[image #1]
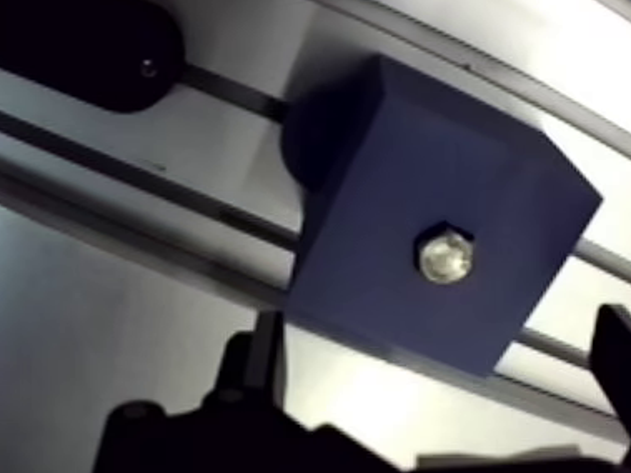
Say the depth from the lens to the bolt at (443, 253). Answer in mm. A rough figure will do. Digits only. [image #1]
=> 190
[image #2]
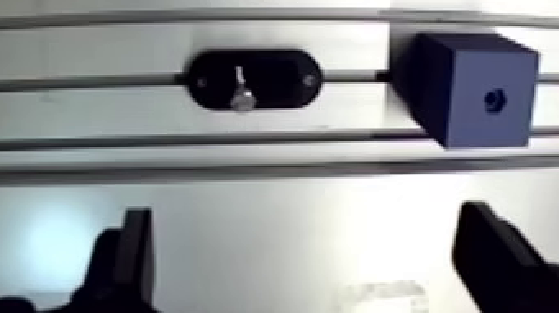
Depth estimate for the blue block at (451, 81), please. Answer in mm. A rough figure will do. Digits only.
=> 422
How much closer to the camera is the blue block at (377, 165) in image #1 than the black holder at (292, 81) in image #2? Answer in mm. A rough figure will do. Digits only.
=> 292
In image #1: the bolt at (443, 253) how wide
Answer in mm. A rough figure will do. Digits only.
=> 16
